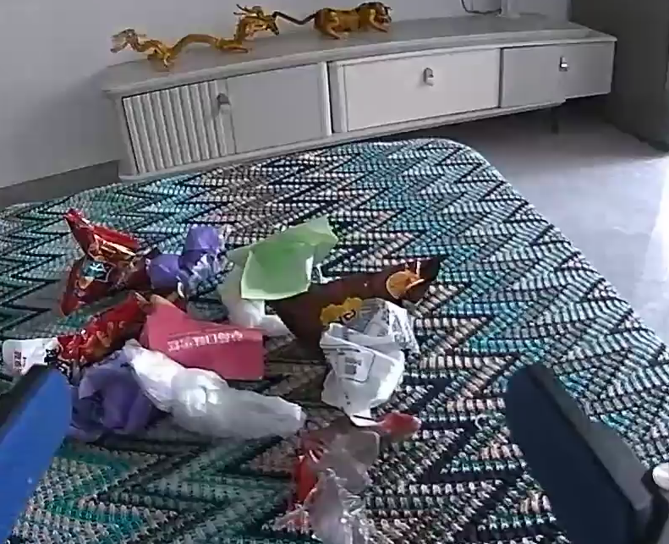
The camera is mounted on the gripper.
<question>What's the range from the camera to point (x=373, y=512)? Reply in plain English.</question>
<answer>Along the camera's viewing axis, point (x=373, y=512) is 24.3 cm out.</answer>
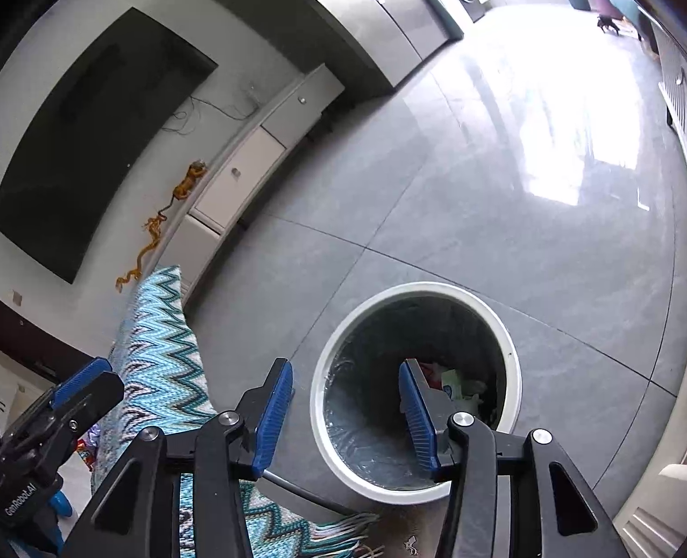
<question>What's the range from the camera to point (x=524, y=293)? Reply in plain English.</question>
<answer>Along the camera's viewing axis, point (x=524, y=293) is 45.7 cm out.</answer>
